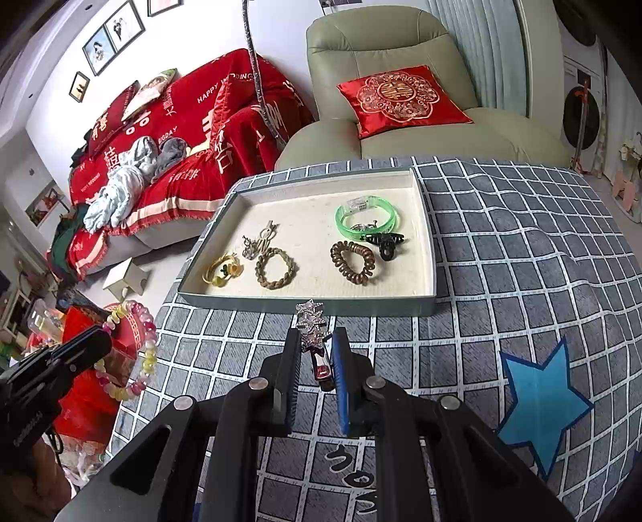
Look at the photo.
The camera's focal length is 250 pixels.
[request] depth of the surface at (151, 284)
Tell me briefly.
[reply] Approximately 52.7 inches.
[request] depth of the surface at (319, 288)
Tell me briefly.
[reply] Approximately 10.3 inches.
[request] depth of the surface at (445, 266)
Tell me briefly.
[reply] Approximately 9.2 inches.
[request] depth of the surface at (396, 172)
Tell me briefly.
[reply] Approximately 12.3 inches.
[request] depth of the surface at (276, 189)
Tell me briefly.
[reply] Approximately 15.0 inches.
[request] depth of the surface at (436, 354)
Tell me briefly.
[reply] Approximately 7.3 inches.
